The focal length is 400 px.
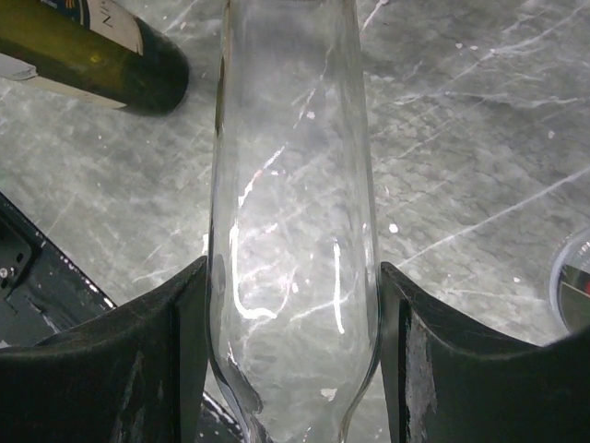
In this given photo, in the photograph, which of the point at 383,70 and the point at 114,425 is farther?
the point at 383,70

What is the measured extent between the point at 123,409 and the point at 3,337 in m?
0.46

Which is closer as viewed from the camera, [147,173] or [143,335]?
[143,335]

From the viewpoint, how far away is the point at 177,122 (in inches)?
14.27

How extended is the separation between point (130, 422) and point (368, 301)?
0.07 m

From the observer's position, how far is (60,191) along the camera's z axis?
0.40m

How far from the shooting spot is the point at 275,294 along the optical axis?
11.9 cm

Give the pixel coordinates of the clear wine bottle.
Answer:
[295, 166]

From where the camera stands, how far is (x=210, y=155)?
1.163 ft

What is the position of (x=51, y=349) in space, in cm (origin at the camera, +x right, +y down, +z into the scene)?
(-3.8, 2.0, 6.4)

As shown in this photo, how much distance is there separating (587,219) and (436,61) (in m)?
0.16

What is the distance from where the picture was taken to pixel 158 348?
0.09 meters

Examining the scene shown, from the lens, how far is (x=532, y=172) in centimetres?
28.1

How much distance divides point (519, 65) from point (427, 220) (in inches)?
5.10

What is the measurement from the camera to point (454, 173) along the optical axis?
0.975 feet

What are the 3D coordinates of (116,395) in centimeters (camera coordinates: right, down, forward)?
(-3.0, 2.9, 6.8)

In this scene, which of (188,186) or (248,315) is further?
(188,186)

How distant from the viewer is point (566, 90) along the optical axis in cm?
27.2
